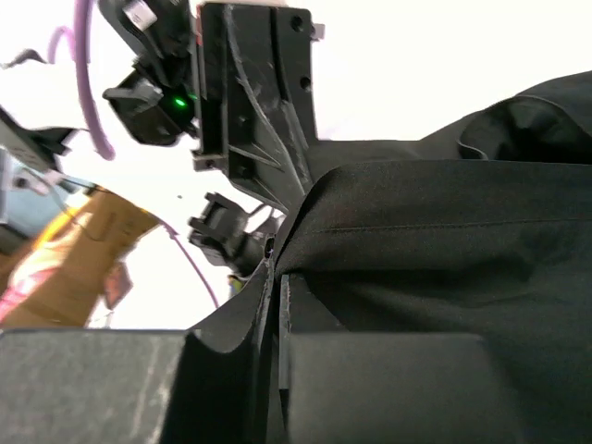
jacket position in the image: (444, 231)
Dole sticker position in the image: Dole sticker not found
